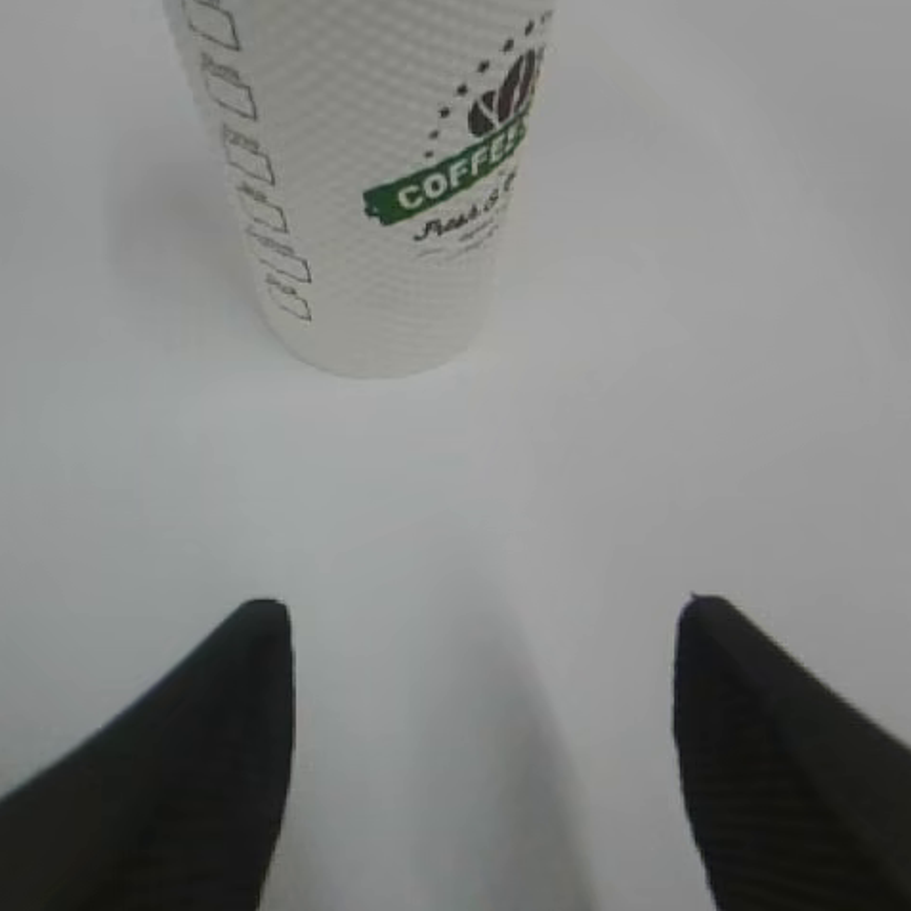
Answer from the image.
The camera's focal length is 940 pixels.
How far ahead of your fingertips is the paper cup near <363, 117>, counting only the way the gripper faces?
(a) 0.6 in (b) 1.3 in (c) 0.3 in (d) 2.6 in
d
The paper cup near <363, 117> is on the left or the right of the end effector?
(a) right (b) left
b
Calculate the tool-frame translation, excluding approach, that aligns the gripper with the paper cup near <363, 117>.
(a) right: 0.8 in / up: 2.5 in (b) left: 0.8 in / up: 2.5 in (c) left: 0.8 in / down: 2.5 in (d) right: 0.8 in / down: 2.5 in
b
